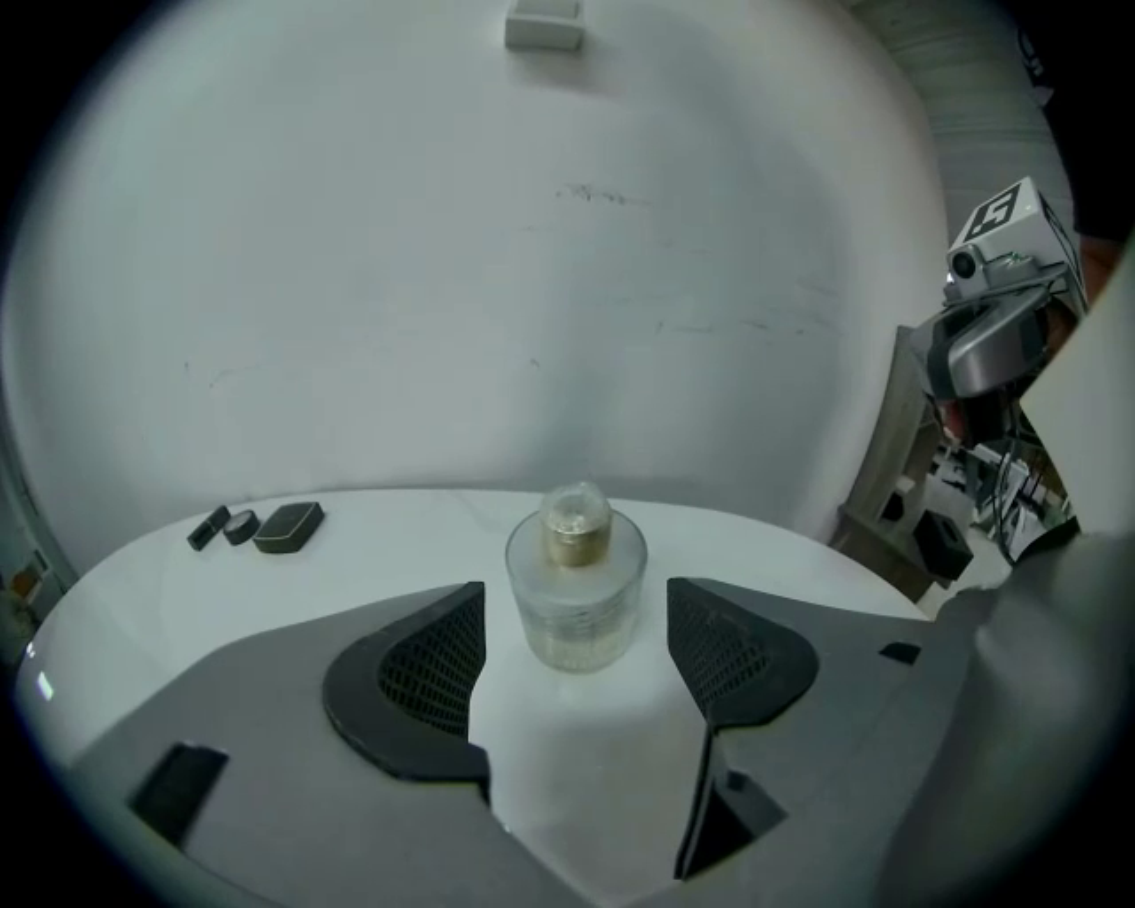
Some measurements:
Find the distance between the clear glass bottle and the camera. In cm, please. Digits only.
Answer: 11.0
